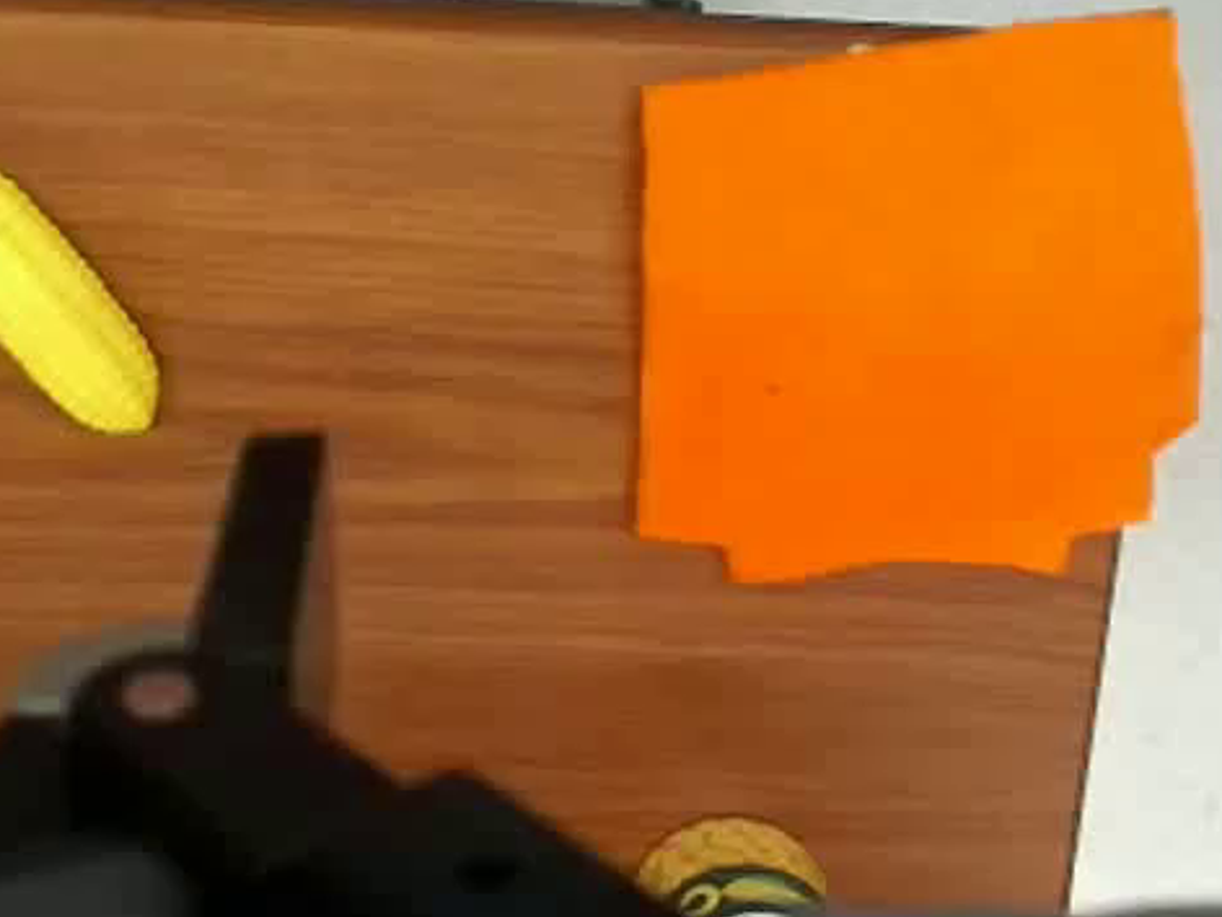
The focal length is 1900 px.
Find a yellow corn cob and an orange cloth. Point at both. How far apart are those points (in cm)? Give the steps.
Yellow corn cob: pixel (3, 249), depth: about 52.3 cm
Orange cloth: pixel (922, 283), depth: about 55.3 cm
Offset across the image: about 26.0 cm
Depth offset = 55.3 - 52.3 = 3.0 cm
Distance = sqrt(offset across the image^2 + depth offset^2) = sqrt(26.0^2 + 3.0^2) = 26.2 cm
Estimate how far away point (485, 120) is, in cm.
54.6
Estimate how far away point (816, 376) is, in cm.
55.7
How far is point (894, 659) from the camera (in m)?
0.59
